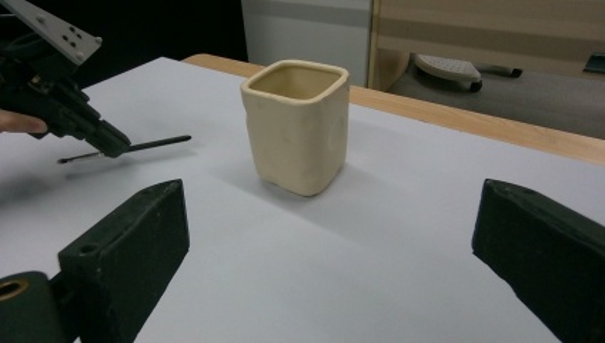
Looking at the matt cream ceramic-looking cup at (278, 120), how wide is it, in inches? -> approximately 3.7 inches
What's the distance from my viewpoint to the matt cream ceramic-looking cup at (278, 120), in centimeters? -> approximately 25.7 centimeters
